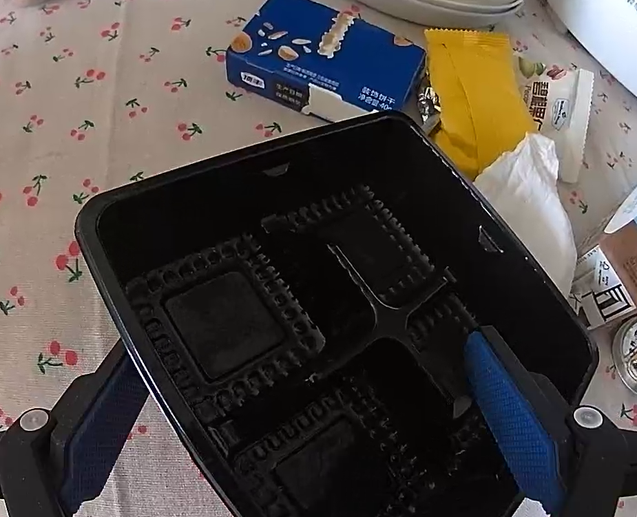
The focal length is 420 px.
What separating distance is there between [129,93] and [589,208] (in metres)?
0.26

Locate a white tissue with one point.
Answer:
[525,192]

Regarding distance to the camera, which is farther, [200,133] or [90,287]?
[200,133]

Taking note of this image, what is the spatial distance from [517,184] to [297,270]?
92 mm

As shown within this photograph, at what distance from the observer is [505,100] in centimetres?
17.9

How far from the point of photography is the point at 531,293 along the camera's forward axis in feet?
0.40

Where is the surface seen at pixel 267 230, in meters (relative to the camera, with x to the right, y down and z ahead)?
(-0.015, -0.008, 0.127)

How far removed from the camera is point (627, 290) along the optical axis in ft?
0.43

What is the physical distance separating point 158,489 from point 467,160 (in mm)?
185

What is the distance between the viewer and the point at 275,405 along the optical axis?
10.8 cm

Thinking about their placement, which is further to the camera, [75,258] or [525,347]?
[75,258]

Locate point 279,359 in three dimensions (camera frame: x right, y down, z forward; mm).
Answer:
(-11, 27, 112)

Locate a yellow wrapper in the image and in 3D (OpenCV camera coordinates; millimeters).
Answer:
[472, 89], at (75, -80, 183)

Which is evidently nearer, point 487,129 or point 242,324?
point 242,324

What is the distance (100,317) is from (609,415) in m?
0.23

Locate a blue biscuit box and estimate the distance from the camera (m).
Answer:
(326,54), 0.187 m

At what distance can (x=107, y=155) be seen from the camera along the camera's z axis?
0.580 ft

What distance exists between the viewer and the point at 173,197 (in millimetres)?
96

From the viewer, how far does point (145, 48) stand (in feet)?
0.67

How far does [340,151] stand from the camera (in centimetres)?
12.8

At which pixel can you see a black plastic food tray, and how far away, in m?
[326, 315], 0.122 m
